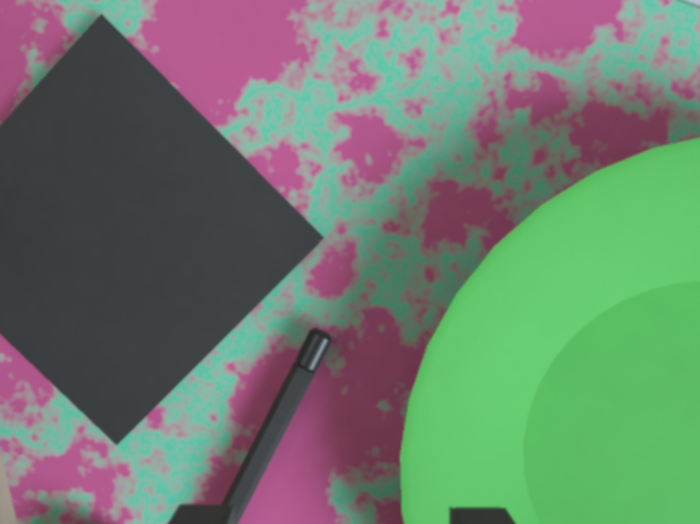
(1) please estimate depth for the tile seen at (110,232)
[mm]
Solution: 160 millimetres
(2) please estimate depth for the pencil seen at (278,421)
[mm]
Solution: 159 millimetres
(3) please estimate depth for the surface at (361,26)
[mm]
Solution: 163 millimetres
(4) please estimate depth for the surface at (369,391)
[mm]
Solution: 166 millimetres
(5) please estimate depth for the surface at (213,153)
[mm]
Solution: 160 millimetres
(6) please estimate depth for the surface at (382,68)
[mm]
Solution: 163 millimetres
